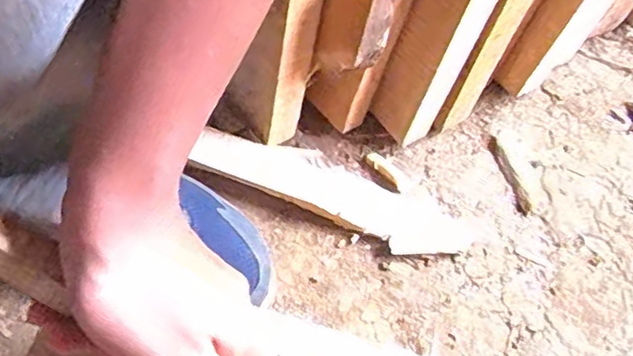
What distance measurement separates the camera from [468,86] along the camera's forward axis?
523 millimetres

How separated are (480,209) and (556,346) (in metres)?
0.127

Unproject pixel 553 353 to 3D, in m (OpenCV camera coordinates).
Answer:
(0.189, 0.140, 0.474)

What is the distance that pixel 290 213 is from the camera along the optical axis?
510 mm

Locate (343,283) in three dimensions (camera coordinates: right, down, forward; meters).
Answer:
(0.022, 0.087, 0.491)

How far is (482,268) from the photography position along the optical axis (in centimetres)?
50.2

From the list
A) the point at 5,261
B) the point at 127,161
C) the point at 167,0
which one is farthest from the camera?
the point at 5,261

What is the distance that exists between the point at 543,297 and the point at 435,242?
0.101 meters

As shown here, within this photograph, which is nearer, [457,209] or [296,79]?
[296,79]

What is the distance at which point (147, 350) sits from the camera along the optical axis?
229 millimetres

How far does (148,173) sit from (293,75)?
249 mm

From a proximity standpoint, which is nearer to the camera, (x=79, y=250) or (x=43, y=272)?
(x=79, y=250)

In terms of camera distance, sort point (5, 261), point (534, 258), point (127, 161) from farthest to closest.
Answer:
point (534, 258) > point (5, 261) > point (127, 161)

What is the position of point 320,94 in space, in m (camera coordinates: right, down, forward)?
(0.004, -0.073, 0.519)

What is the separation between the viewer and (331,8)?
41.0 cm

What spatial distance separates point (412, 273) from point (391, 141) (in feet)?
0.424

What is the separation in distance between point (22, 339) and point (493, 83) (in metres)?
0.470

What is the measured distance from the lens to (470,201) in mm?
527

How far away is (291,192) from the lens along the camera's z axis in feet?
1.610

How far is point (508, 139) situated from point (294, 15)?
26.6cm

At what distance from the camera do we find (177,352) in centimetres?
23.4

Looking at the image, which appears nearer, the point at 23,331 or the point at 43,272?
the point at 43,272

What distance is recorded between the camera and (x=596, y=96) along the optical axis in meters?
0.594
